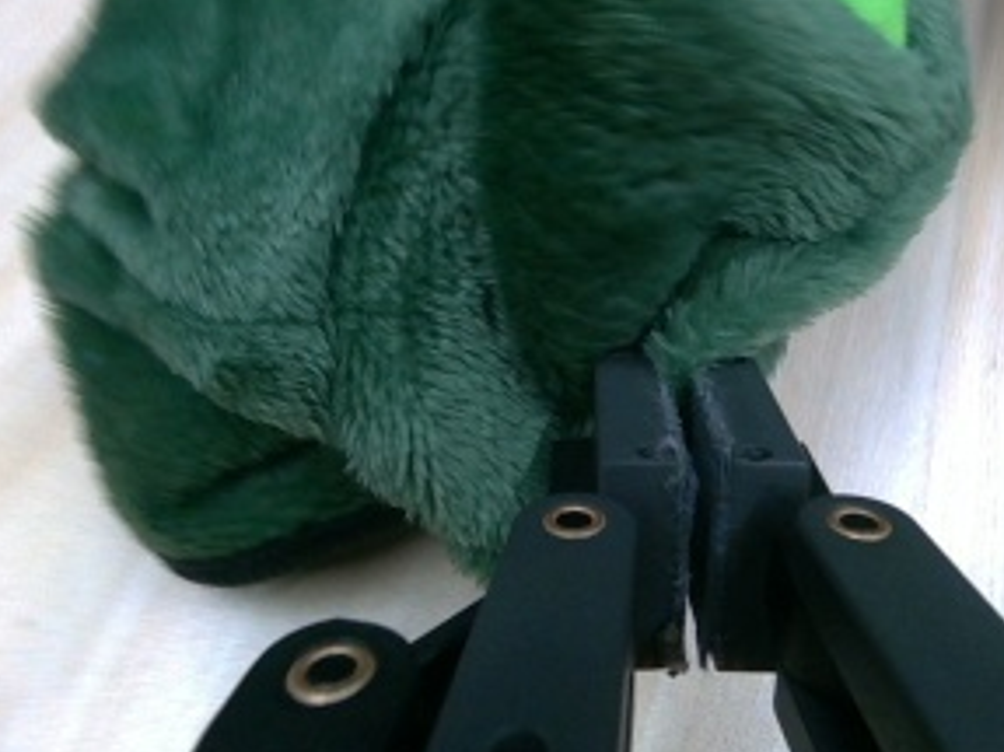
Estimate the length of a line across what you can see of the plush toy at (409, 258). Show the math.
True size ≈ 10.9 cm
Edges: (36, 258), (897, 258)
Size in pixels = 897 - 36 = 861 px
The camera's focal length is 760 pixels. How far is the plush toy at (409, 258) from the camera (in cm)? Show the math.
Distance = focal length * true size / size in pixels = 760 * 10.9 / 861 = 9.6 cm
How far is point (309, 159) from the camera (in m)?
0.106
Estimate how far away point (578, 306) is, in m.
0.094
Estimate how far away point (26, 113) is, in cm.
16.7
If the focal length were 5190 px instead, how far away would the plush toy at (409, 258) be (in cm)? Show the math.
Distance = focal length * true size / size in pixels = 5190 * 10.9 / 861 = 65.7 cm
